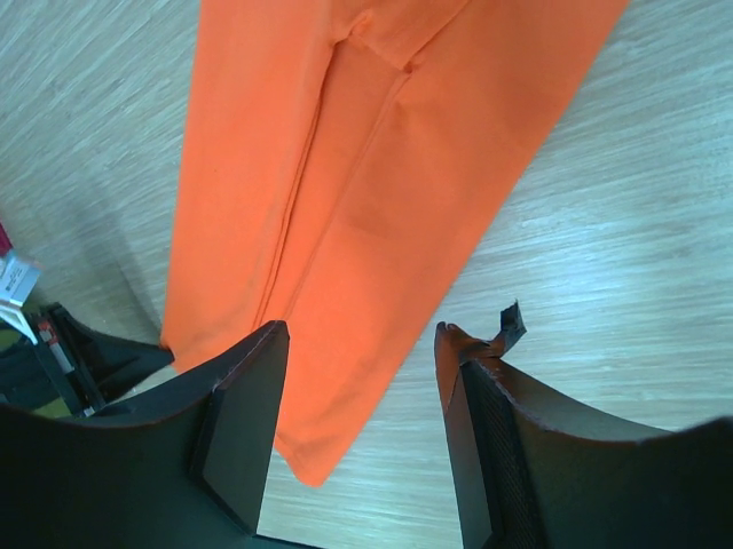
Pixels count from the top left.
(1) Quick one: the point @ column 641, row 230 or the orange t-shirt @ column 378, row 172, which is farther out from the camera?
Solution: The orange t-shirt.
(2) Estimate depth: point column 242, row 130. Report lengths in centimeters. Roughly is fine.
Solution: 32 cm.
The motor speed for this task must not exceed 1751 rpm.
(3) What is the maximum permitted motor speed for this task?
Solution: The maximum permitted motor speed is 1751 rpm.
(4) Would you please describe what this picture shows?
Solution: A folded piece of orange fabric lies on a pale wood-grain surface, with dark gripper jaws in the foreground and another dark gripper at the left touching the fabric's edge.
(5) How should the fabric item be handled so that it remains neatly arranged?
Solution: It should be grasped gently at its edges and moved slowly to avoid creasing it.
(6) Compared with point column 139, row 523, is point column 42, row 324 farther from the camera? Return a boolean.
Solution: True
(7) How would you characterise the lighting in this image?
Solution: Bright, with soft glare on the surface.
